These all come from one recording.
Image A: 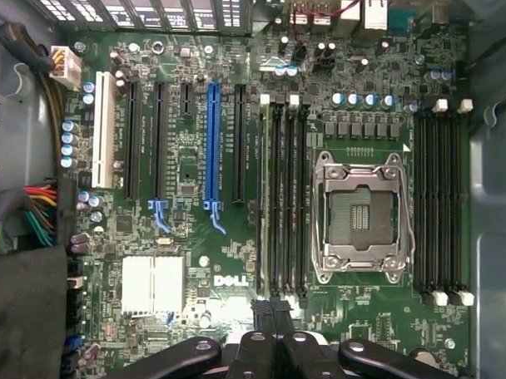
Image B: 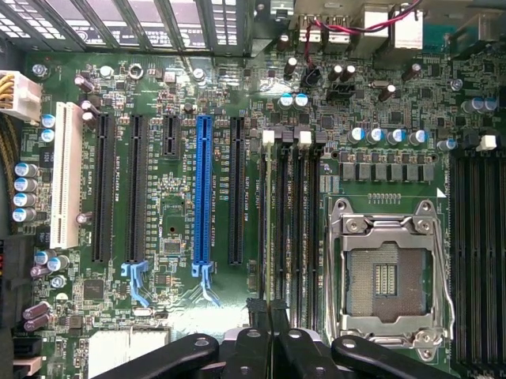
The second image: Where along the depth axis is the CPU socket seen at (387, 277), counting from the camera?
19.8 cm
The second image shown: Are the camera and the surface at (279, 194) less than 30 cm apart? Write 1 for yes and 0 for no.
1
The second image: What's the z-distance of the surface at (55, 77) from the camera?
19.8 cm
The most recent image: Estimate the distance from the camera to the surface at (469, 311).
20.0 cm
